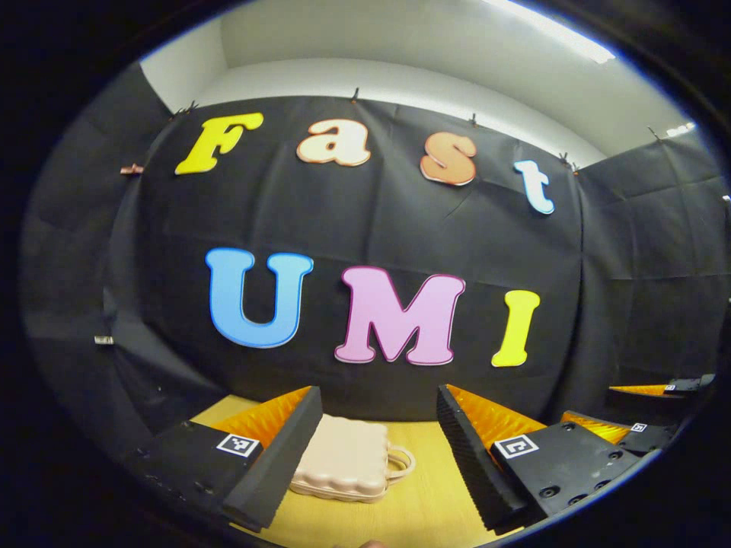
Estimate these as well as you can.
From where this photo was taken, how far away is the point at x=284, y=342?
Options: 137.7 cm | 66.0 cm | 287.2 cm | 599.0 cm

66.0 cm

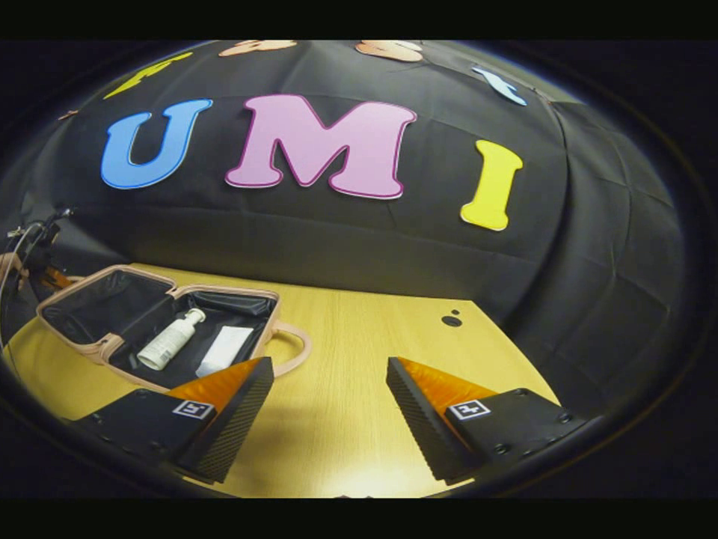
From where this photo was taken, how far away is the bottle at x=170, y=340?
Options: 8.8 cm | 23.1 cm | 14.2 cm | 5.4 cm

23.1 cm

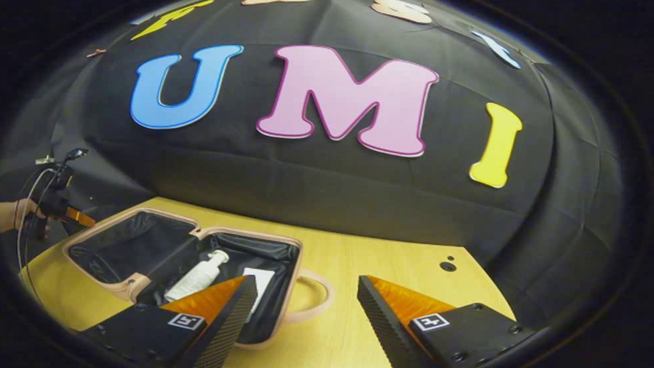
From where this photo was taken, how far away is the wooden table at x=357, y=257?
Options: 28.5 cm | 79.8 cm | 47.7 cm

47.7 cm

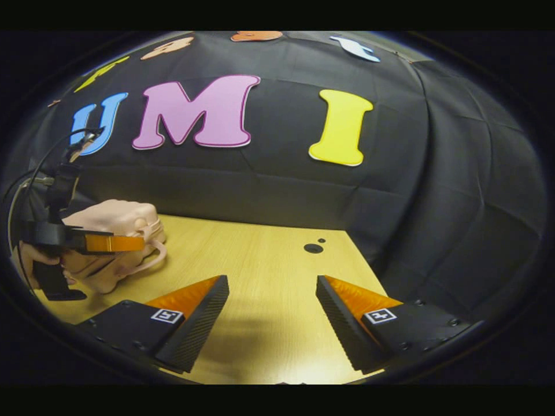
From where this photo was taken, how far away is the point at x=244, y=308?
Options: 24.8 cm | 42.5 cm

24.8 cm

